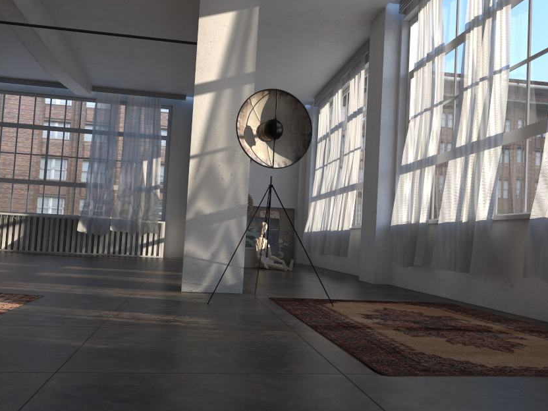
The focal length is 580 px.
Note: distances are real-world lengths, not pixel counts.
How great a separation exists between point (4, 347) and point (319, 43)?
27.5 ft

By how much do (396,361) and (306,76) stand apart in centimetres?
999

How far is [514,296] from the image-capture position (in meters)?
4.98

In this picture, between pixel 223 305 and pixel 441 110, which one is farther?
pixel 441 110

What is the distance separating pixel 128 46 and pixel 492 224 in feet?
25.9

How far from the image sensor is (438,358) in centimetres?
274

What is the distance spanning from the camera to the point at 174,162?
1455 cm

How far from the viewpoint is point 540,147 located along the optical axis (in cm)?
492

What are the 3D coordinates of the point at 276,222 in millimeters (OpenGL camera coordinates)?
(80, -441, -14743)

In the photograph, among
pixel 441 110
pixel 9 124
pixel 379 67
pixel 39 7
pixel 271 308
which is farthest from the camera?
pixel 9 124

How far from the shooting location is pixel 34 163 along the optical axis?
553 inches

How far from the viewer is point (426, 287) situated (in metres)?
6.84

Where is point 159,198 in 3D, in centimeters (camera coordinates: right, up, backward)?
(-278, 17, -1442)

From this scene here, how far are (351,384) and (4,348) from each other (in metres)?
1.52

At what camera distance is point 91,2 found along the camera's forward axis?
8946 mm

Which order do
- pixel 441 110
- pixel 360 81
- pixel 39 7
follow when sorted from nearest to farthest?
pixel 441 110
pixel 39 7
pixel 360 81

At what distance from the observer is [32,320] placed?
344cm

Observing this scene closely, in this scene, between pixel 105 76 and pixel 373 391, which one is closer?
pixel 373 391

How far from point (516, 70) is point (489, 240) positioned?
1.65 meters

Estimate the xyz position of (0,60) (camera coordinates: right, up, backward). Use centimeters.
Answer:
(-567, 300, -1245)

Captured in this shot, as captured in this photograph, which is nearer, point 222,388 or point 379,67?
point 222,388

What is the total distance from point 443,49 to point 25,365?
19.5 feet

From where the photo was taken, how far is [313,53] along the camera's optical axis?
1061cm
